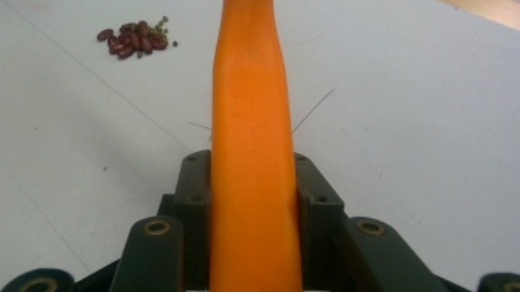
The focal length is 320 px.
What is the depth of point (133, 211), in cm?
19.1
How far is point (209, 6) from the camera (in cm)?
30.8
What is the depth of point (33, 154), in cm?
21.2
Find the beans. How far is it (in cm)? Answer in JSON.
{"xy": [133, 37], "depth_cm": 27.1}
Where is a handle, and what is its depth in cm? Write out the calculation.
Pixel: (250, 130)
Endpoints: (211, 159), (293, 159)
Size in pixels = 293 - 211 = 82 px
Actual size ≈ 2.2 cm
Depth = focal length × actual size / size in pixels = 320 × 2.2 / 82 = 8.6 cm
